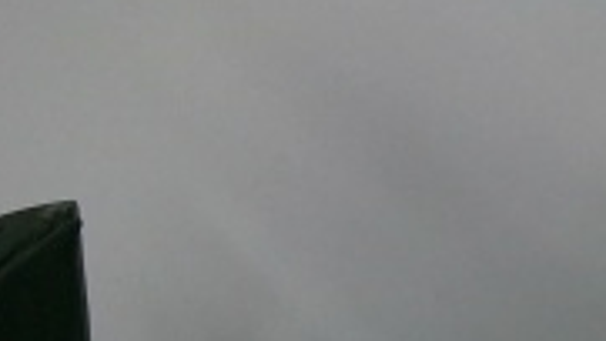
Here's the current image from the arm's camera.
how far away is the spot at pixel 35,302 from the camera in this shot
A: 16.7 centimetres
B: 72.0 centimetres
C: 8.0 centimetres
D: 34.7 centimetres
C
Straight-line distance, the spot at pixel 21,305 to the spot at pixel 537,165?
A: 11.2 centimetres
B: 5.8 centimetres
A
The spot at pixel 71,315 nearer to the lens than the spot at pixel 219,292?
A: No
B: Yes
B
